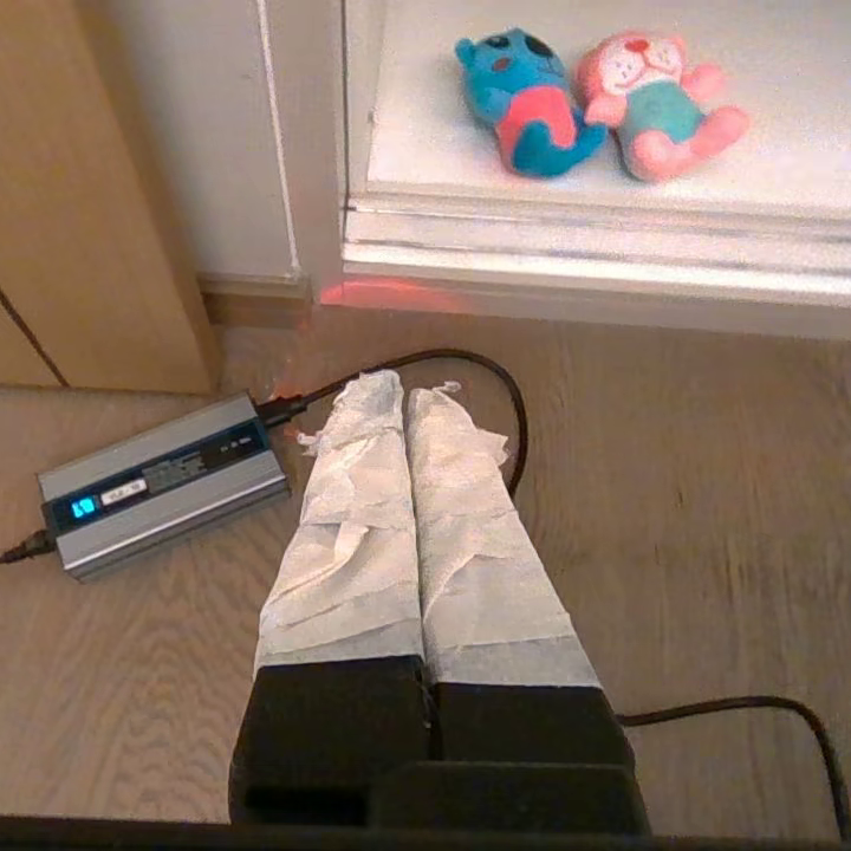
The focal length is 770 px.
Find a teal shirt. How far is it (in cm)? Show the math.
Pixel: (660, 108)
Edges: (627, 108), (702, 112)
Apparent size = √((702 - 627)² + (112 - 108)²) = 75 px
Physical size ≈ 7.2 cm
Distance = focal length × physical size / apparent size = 770 × 7.2 / 75 = 73.9 cm
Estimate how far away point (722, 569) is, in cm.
72.3
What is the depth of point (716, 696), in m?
0.675
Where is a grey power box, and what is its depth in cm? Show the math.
Pixel: (193, 471)
Edges: (49, 532), (267, 441)
Apparent size = √((267 - 49)² + (532 - 441)²) = 236 px
Physical size ≈ 21.8 cm
Distance = focal length × physical size / apparent size = 770 × 21.8 / 236 = 71.1 cm
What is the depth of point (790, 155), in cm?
82.0
